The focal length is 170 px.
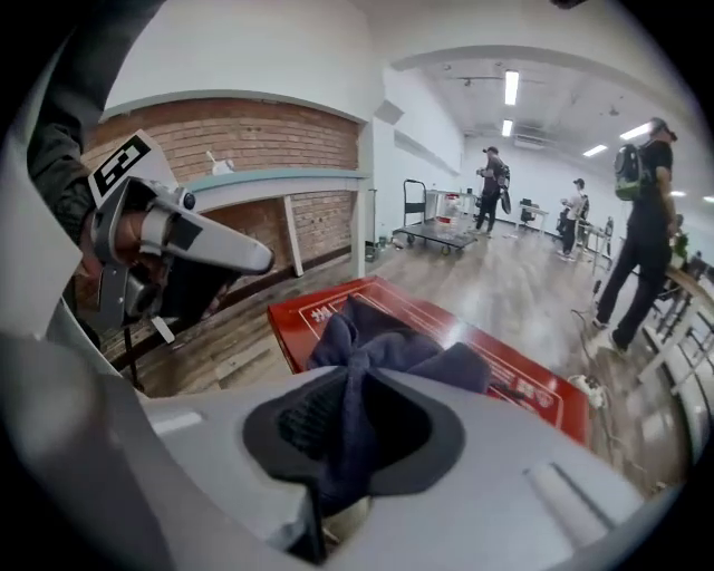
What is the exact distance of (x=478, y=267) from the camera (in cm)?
158.2

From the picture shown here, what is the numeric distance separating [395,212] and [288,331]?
263.1 centimetres

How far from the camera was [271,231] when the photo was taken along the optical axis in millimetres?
1219

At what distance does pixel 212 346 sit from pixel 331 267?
1194 mm

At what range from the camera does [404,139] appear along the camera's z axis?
2044mm

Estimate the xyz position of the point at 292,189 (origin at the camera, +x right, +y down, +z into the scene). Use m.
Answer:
(-0.210, -0.308, 0.478)

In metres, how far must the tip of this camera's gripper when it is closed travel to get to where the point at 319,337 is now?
0.071

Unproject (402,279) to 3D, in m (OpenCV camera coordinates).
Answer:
(0.368, -0.046, 1.388)

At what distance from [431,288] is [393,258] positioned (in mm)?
661

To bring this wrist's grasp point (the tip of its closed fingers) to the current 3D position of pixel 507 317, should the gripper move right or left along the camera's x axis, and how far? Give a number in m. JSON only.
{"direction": "right", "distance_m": 1.012}

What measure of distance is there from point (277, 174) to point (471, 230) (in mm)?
3961

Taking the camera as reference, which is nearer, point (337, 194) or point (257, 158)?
point (257, 158)

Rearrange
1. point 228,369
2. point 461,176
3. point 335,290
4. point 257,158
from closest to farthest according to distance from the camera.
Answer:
point 335,290, point 228,369, point 257,158, point 461,176

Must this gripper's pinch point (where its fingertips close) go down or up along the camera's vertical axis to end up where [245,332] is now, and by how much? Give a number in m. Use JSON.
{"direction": "down", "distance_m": 0.241}

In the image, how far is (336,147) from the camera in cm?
136.5

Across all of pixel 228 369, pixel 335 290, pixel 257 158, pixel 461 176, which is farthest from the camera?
pixel 461 176

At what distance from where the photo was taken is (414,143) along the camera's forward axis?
2180 millimetres

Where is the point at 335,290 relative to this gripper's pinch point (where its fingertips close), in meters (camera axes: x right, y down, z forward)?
(-0.028, -0.045, 0.144)

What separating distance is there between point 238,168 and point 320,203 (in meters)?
0.765

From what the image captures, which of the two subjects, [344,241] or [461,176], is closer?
[344,241]

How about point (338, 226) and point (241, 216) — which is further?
point (338, 226)

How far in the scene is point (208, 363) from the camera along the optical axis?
686 mm

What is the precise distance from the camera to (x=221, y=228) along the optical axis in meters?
0.092

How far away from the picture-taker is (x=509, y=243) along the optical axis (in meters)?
2.465

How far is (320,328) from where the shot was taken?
7.12 inches

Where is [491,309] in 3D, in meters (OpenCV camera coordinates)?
(0.931, 0.172, 0.996)

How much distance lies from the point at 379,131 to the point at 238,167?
57.25 inches
